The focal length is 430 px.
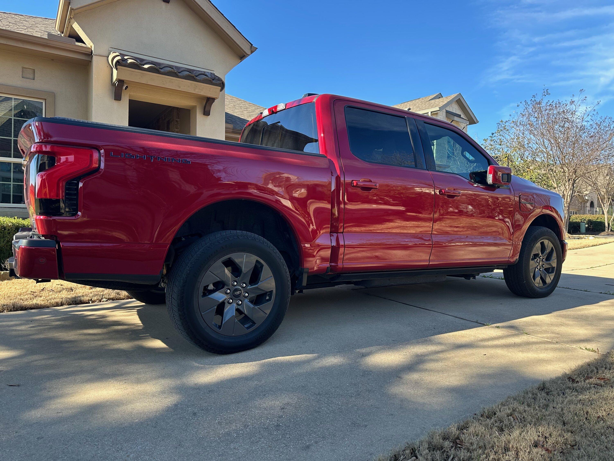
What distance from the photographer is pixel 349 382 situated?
2604mm

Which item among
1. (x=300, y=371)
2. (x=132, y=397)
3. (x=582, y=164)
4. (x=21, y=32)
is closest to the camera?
(x=132, y=397)

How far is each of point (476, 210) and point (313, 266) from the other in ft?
6.98

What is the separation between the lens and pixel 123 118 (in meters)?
8.79

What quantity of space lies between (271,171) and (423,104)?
22.1 m

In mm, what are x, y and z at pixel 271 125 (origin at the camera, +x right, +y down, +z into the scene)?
(-373, -1112, 4512)

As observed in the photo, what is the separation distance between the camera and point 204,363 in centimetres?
289

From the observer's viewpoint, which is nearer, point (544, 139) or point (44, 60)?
point (44, 60)

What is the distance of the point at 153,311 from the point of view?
4.33 metres

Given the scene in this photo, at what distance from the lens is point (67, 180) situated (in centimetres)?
253

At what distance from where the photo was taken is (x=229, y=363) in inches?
114

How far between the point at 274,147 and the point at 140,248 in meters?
1.85

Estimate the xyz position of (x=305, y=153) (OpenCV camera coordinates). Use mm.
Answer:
(-11, -627, 3473)

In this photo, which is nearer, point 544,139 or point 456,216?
point 456,216

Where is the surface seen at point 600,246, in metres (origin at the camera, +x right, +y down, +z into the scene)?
(10.11, 0.55, 14.68)

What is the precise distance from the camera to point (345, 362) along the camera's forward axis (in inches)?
116

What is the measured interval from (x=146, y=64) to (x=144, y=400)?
302 inches

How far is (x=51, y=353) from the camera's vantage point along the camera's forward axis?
3078 millimetres

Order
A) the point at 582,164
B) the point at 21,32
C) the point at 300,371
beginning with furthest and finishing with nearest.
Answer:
the point at 582,164 → the point at 21,32 → the point at 300,371

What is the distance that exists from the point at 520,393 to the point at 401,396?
2.22 ft

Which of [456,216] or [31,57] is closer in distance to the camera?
[456,216]

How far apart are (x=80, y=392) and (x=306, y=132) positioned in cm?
269

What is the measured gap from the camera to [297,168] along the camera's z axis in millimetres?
3344
